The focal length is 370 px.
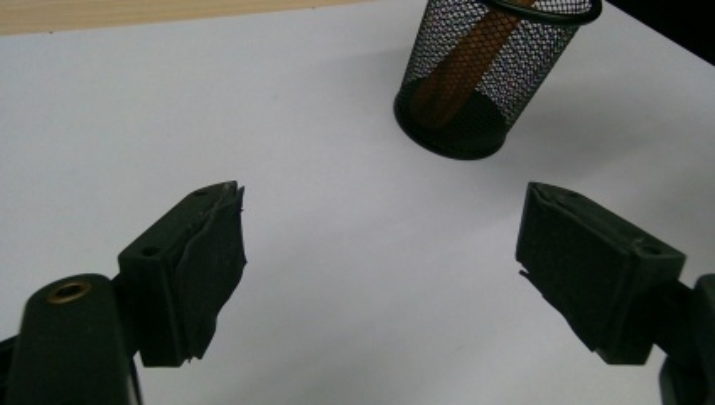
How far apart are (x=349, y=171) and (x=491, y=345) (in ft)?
0.393

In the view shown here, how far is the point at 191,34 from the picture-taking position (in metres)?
0.277

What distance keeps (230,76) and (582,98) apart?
292 millimetres

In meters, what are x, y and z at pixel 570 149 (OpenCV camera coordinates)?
(0.159, -0.040, 0.271)

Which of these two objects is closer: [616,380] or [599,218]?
[599,218]

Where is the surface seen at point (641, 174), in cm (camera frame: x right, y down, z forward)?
(21.0, -2.1, 26.8)

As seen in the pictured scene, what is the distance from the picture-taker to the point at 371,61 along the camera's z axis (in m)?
0.296

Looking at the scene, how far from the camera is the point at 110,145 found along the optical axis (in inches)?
7.92

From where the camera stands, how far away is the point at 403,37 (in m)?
0.326

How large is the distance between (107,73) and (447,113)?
22.0cm

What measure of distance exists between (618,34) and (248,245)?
470 mm

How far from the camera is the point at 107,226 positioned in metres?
0.173

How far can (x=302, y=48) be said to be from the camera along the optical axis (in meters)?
0.291

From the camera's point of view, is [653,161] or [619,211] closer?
[619,211]

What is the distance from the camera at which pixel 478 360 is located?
16.5 cm

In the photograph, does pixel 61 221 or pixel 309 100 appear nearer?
pixel 61 221

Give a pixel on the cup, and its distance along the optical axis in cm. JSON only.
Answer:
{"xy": [493, 76], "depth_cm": 19.8}

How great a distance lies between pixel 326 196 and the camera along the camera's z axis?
8.11 inches
